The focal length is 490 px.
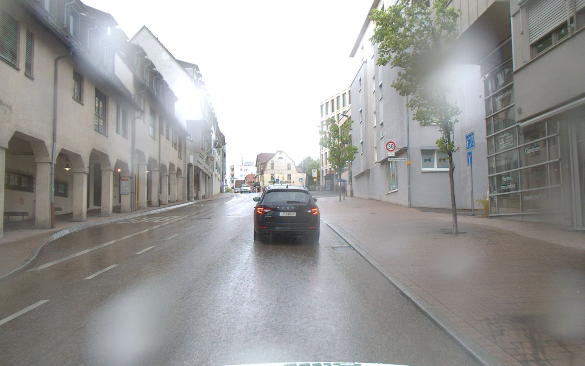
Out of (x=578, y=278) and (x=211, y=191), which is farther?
(x=211, y=191)

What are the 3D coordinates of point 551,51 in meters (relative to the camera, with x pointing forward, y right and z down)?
(11.44, 5.91, -2.84)

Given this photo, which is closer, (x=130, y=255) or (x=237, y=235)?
(x=130, y=255)

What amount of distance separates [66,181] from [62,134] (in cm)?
865

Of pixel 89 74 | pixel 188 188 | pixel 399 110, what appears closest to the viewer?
pixel 89 74

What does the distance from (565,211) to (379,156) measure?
23020 mm

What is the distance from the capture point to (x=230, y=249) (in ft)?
38.7

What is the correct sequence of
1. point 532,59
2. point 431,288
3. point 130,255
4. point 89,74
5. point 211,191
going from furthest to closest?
point 211,191 > point 89,74 > point 532,59 > point 130,255 > point 431,288

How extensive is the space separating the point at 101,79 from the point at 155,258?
609 inches

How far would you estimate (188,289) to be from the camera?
23.7 feet

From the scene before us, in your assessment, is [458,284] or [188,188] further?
[188,188]

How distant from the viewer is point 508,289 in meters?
6.92

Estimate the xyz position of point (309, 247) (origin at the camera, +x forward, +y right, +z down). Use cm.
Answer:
(1207, 30, 158)

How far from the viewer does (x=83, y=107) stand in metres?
21.3

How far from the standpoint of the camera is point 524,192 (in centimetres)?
1650

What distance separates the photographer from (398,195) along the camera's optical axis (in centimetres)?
3280

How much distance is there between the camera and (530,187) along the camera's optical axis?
1704cm

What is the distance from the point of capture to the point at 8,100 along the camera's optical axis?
49.2 feet

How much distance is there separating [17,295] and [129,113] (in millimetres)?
22350

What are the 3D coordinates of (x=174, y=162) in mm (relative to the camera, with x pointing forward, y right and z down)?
(41805, -10464, -1457)

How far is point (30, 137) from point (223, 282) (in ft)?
39.9

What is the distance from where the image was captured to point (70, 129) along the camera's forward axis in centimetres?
1972

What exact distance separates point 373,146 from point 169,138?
16.7 meters
